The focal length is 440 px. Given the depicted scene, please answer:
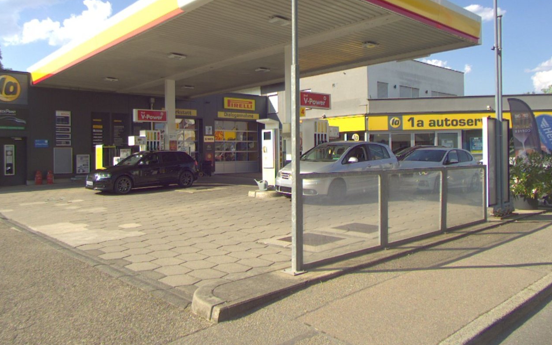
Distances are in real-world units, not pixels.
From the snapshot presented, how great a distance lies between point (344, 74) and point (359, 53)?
9434 millimetres

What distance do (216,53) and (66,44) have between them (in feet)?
19.4

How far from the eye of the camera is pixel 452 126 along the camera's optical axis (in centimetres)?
2419

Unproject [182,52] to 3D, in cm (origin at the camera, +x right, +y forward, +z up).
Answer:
(-328, 1489, 406)

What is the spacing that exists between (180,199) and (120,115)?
1223 cm

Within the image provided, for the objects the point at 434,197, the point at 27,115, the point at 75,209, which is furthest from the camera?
the point at 27,115

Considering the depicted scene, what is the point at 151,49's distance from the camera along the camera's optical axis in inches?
567

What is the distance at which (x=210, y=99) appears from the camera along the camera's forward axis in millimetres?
26618

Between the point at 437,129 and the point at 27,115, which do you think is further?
the point at 437,129

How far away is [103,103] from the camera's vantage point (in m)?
21.9

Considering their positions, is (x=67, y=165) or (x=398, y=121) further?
(x=398, y=121)

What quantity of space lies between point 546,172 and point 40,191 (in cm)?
1559

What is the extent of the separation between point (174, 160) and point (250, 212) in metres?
7.34

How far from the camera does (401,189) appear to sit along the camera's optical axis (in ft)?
50.7

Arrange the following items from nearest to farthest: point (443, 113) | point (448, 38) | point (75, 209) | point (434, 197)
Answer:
1. point (75, 209)
2. point (434, 197)
3. point (448, 38)
4. point (443, 113)

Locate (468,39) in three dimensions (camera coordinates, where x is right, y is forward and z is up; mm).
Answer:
(6156, 14393, 4123)

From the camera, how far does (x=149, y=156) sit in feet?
53.9

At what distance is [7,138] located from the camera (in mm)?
19065

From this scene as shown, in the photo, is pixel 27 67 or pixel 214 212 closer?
pixel 214 212

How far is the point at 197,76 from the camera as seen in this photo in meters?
19.5

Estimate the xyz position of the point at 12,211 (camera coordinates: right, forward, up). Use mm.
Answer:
(-6911, 10965, -989)

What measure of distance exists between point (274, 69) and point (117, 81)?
306 inches

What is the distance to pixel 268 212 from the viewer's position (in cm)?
981
